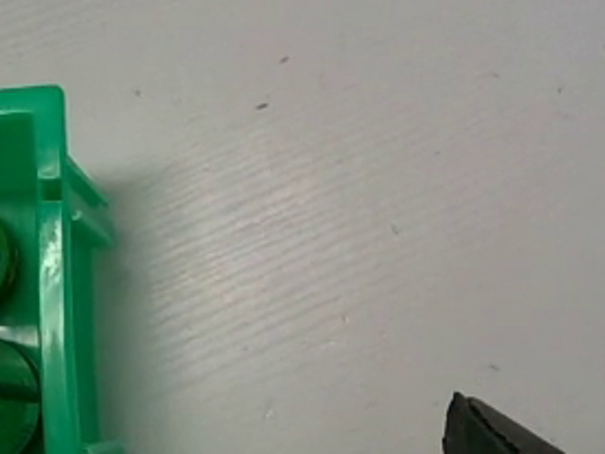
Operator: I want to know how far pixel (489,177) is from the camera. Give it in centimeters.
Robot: That's 35.2 cm.
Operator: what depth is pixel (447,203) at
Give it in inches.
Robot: Looks like 13.7 in.
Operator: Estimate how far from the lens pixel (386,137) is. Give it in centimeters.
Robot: 35.5 cm from the camera.
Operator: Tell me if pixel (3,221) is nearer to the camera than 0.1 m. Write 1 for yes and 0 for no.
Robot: 0
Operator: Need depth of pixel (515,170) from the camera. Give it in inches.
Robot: It's about 13.9 in away.
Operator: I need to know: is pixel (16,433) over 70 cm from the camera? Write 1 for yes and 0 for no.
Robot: 0
